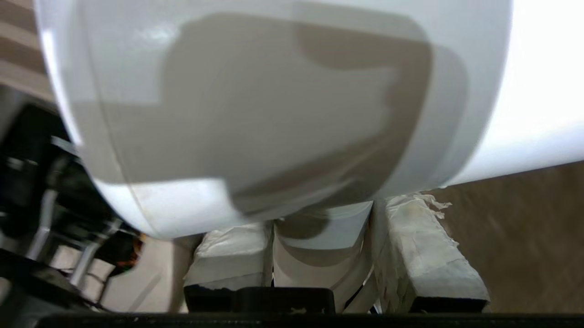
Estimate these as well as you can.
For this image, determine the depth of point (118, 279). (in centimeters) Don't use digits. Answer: sixty-five centimetres
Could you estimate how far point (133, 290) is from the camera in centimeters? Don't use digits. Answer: sixty-six centimetres
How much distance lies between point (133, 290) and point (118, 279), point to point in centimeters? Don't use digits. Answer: four centimetres
